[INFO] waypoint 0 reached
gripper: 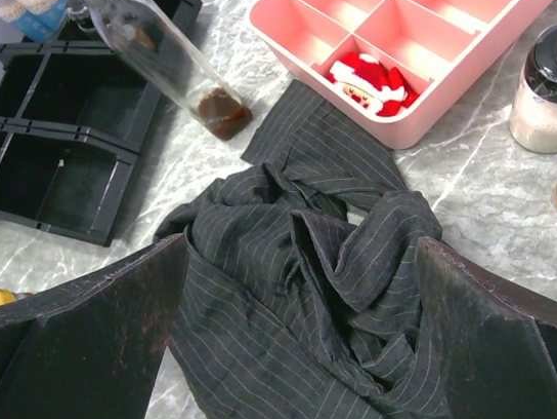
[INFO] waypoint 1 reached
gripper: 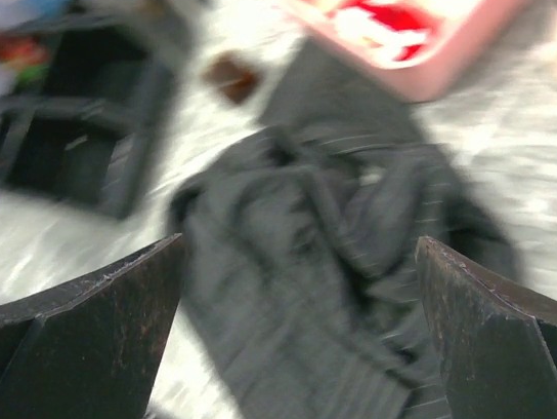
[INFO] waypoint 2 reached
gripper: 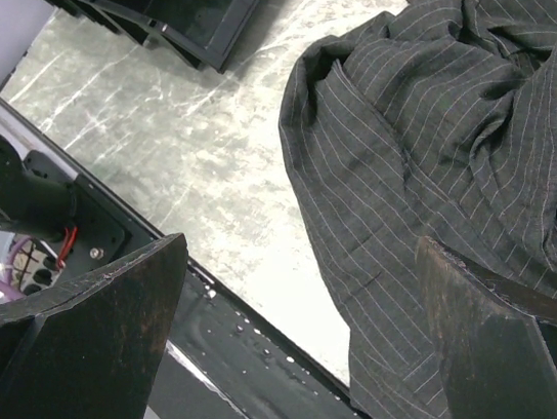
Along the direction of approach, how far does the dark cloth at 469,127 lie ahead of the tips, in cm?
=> 13.7 cm ahead.
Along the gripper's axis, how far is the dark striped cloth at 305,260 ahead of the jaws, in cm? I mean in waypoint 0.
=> 7.4 cm ahead.
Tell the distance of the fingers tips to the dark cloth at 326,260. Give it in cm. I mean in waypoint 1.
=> About 13.0 cm from the dark cloth at 326,260.
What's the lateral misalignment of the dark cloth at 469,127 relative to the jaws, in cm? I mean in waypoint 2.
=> Should be 11.4 cm to the right.
